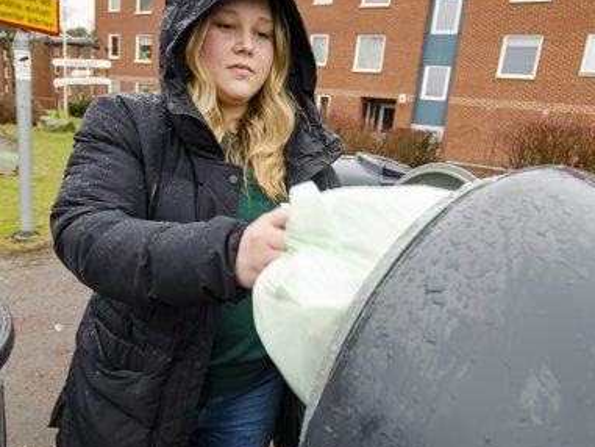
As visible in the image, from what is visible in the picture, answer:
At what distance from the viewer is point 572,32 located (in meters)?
19.8

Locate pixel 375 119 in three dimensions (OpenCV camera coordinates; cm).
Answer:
(372, -493, 2549)

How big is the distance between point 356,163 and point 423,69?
20810mm

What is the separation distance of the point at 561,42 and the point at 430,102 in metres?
5.41

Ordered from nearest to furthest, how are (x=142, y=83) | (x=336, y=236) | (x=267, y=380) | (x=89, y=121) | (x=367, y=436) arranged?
(x=367, y=436), (x=336, y=236), (x=89, y=121), (x=267, y=380), (x=142, y=83)

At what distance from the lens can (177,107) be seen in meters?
1.35

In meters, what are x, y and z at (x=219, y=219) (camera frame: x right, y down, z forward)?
(-0.14, -0.01, 0.92)

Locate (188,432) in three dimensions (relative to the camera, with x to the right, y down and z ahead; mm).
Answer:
(-285, 544, 1341)

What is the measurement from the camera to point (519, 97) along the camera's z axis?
20.9m

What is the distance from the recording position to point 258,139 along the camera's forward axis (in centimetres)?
156

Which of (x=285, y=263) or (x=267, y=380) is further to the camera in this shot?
(x=267, y=380)

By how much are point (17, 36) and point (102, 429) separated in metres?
4.99

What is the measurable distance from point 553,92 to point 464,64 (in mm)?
3622

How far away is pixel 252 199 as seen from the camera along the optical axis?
4.92ft

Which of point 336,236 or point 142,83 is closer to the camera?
point 336,236

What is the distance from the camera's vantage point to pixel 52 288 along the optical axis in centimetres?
449

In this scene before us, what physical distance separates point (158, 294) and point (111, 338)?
18.5 inches

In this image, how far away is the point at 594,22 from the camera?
1939 cm

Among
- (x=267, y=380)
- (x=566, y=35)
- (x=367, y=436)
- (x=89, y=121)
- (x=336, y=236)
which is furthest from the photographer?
(x=566, y=35)

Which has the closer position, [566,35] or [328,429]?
[328,429]

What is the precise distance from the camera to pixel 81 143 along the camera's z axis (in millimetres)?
1313

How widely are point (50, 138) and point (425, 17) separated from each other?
52.1ft

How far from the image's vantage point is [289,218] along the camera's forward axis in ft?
2.47
